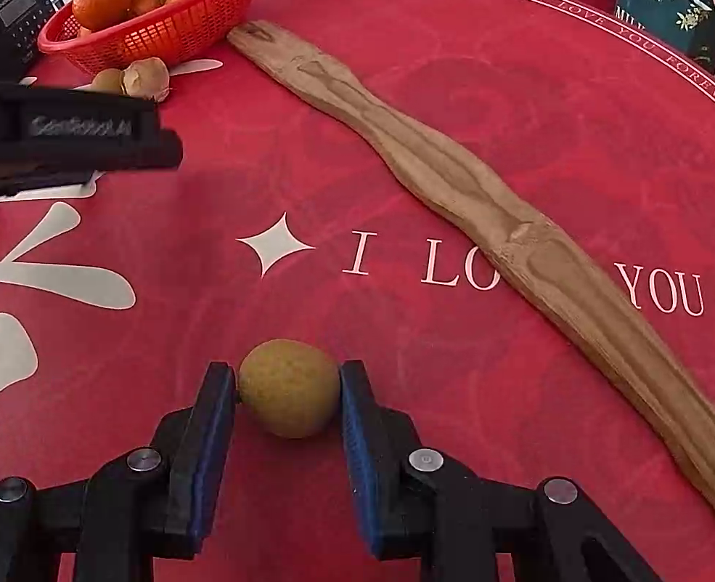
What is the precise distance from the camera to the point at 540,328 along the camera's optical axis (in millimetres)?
137

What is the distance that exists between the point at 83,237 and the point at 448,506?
0.606ft

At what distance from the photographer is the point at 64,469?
12.1 cm

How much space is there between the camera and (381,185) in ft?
0.566

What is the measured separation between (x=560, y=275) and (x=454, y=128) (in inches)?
3.37

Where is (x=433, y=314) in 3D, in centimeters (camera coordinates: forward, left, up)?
(14.3, -2.5, -0.8)

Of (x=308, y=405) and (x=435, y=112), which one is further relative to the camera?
(x=435, y=112)

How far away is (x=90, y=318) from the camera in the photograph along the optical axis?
0.152m

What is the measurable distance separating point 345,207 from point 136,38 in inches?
6.42

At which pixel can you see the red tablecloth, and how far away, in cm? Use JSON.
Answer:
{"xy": [500, 112], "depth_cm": 19.0}

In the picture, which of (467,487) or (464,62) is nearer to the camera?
(467,487)

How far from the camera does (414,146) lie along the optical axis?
6.69 inches

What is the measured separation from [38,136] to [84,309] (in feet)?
0.315

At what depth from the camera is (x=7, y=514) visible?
0.163 feet

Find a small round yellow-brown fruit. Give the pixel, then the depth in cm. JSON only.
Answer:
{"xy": [289, 397], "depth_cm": 10.6}

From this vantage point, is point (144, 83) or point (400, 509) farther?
point (144, 83)

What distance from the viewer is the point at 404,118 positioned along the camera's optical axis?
0.180m

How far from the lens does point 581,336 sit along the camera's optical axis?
12.6 cm

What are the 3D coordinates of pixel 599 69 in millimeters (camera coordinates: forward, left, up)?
(207, -144, 121)
